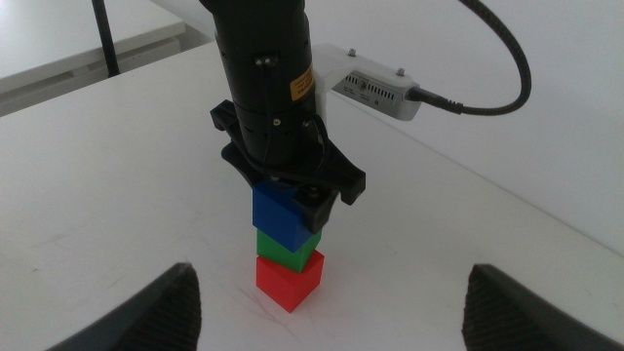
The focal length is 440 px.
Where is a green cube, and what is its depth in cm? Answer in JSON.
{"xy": [293, 259], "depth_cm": 42.0}
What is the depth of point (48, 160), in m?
0.58
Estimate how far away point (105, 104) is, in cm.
68.0
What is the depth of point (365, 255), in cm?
52.8
